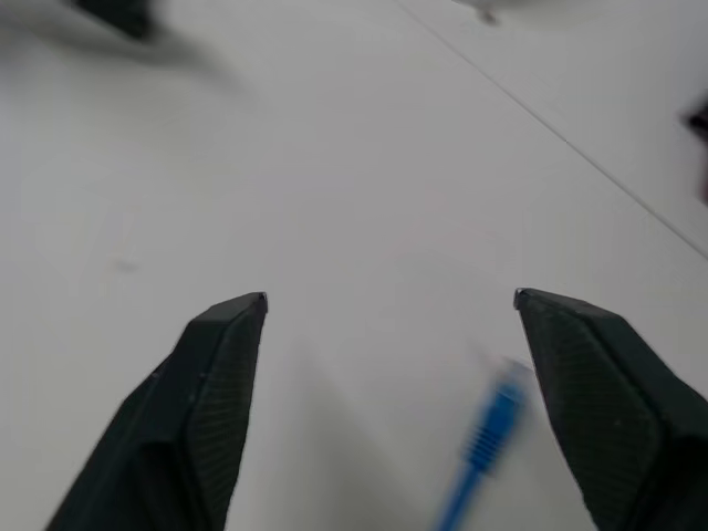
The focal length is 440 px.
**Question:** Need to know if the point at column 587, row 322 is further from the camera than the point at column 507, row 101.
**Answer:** nope

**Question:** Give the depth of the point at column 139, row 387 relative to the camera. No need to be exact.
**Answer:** approximately 6 centimeters

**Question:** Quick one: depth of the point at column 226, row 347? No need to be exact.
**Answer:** approximately 7 centimeters

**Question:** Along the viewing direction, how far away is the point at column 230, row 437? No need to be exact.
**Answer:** approximately 7 centimeters

